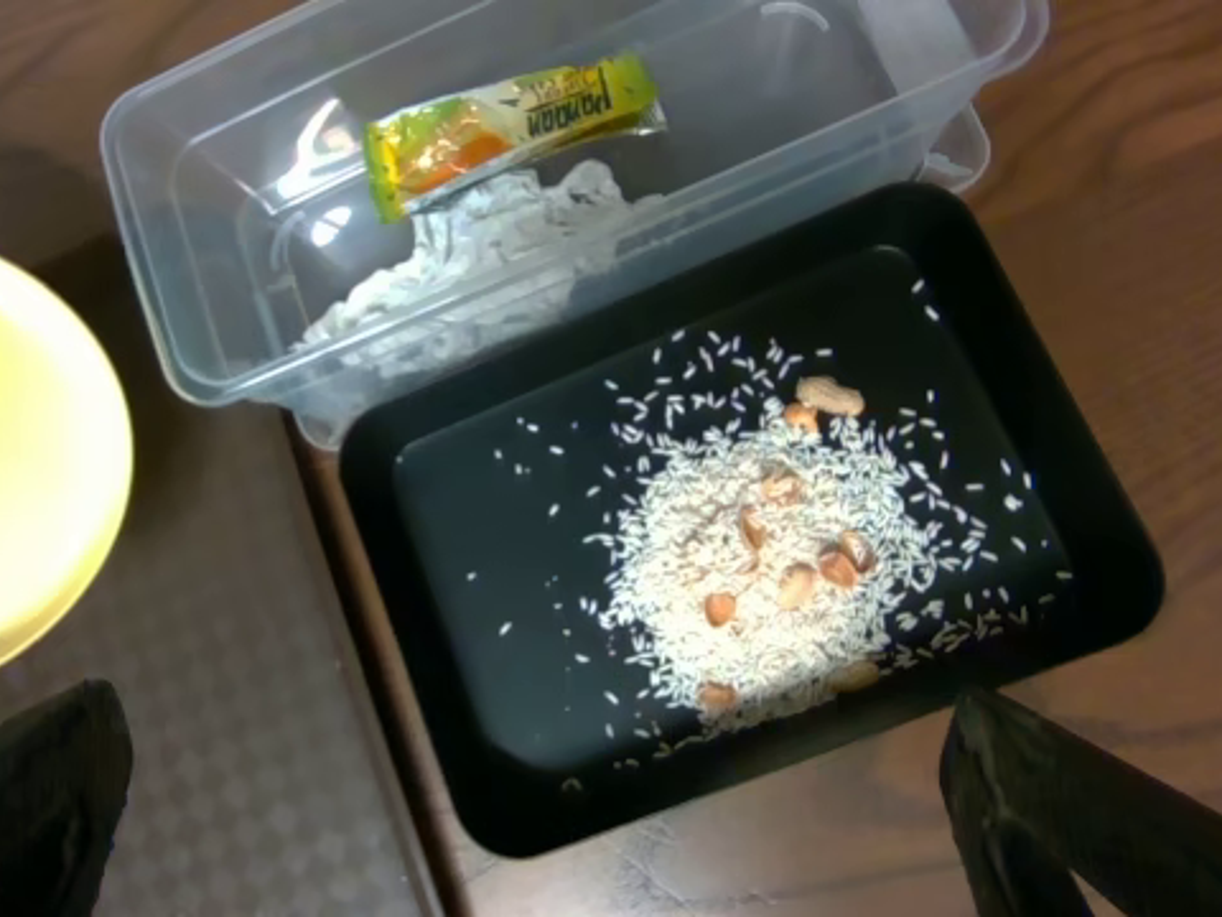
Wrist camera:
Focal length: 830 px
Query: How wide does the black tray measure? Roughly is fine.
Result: 276 millimeters
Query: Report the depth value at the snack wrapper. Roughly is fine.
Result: 366 millimeters
